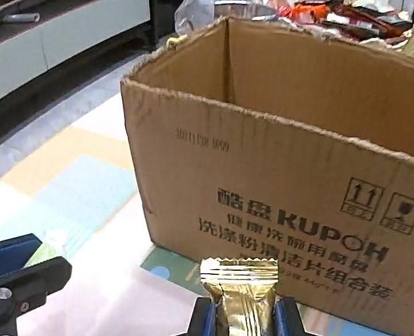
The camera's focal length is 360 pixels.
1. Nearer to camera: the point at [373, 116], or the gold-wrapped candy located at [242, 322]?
the gold-wrapped candy located at [242, 322]
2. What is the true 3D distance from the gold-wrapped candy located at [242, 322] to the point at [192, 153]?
11.0cm
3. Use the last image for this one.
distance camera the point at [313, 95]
29.6cm
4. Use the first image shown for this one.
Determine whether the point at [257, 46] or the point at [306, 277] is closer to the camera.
the point at [306, 277]
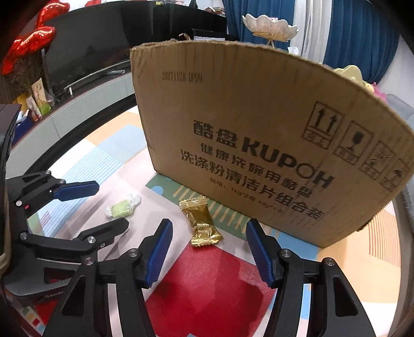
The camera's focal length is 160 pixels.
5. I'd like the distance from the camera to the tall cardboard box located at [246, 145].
10.1cm
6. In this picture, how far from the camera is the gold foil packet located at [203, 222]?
14.7cm
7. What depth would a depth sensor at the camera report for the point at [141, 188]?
18.5cm
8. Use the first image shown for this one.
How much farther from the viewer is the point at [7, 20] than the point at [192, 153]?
101.7cm
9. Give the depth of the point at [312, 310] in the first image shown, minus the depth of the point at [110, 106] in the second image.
-73.1cm
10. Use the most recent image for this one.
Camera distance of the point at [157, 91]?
10.4cm
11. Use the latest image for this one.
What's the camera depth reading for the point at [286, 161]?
9.2cm
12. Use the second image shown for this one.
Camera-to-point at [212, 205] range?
17.2cm
